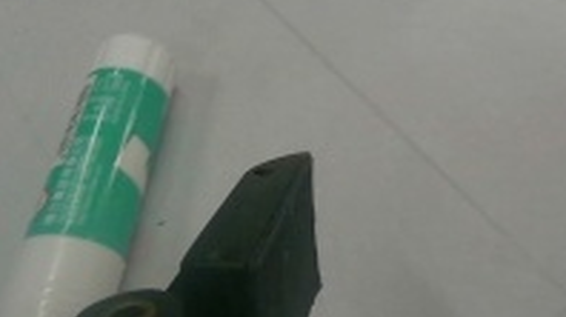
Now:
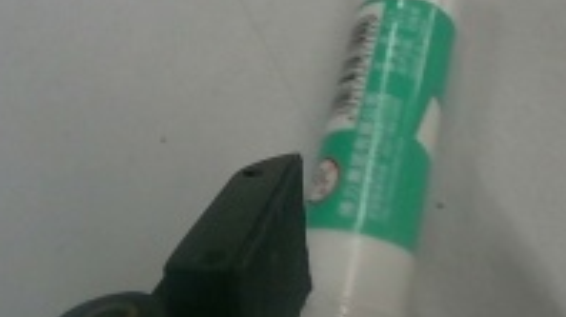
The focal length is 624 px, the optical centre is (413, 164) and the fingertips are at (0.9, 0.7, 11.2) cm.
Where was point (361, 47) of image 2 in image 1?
[78, 107]
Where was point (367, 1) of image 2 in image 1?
[88, 76]
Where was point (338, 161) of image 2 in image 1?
[49, 188]
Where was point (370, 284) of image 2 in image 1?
[71, 271]
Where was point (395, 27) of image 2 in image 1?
[103, 89]
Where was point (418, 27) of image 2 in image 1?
[120, 87]
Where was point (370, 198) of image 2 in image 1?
[73, 210]
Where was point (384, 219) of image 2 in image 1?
[82, 222]
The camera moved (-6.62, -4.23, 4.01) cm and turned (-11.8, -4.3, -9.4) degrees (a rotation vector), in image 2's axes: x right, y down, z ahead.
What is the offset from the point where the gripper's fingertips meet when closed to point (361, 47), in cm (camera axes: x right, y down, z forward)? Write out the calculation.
Match in image 1: (78, 107)
Lens distortion: small
Corrected for the turn = (78, 107) rotated by (11.8, 4.3, 9.4) degrees = (146, -74)
Disparity in x = 146 − 361 = -215 px
Pixels from centre = 146 − 413 = -267 px
Depth = (focal length × move right − pixels from centre × move ahead) / disparity = (624 × (-6.62) − (-267) × 4.01) / (-215) = (-4130.88 − (-1070.67)) / (-215) = -3060.21 / (-215) = 14.2 cm
Right of the camera = (x − centre x) × depth / focal length = (361 − 413) × 14.2 / 624 = -1.2 cm
Down from the camera = (y − centre y) × depth / focal length = (47 − 164) × 14.2 / 624 = -2.7 cm
From the fingertips = (right, down, depth) − fingertips = (-1.2, -2.7, 14.2) − (0.9, 0.7, 11.2) = (-2.1, -3.4, 3.0) cm
Is that point where the fingertips would close? no
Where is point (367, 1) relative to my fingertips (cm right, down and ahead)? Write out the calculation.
Match in image 1: (88, 76)
Lens distortion: small
Corrected for the turn = (88, 76) rotated by (11.8, 4.3, 9.4) degrees = (158, -106)
Disparity in x = 158 − 367 = -209 px
Pixels from centre = 158 − 413 = -255 px
Depth = (focal length × move right − pixels from centre × move ahead) / disparity = (624 × (-6.62) − (-255) × 4.01) / (-209) = (-4130.88 − (-1022.55)) / (-209) = -3108.33 / (-209) = 14.9 cm
Right of the camera = (x − centre x) × depth / focal length = (367 − 413) × 14.9 / 624 = -1.1 cm
Down from the camera = (y − centre y) × depth / focal length = (1 − 164) × 14.9 / 624 = -3.9 cm
From the fingertips = (right, down, depth) − fingertips = (-1.1, -3.9, 14.9) − (0.9, 0.7, 11.2) = (-2.0, -4.6, 3.7) cm
Is that point where the fingertips would close? no
